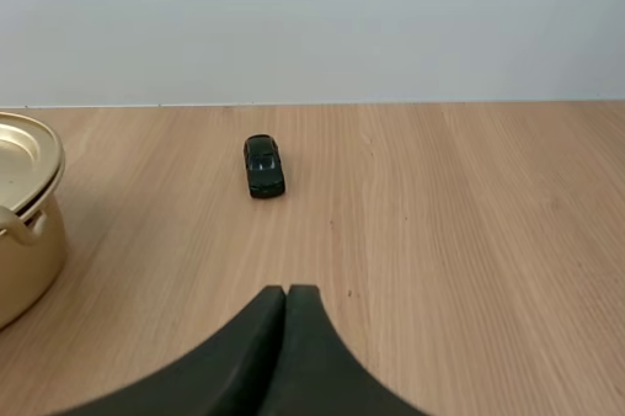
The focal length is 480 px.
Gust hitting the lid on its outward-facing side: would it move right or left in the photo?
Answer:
Right.
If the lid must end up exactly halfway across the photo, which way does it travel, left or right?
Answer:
Right.
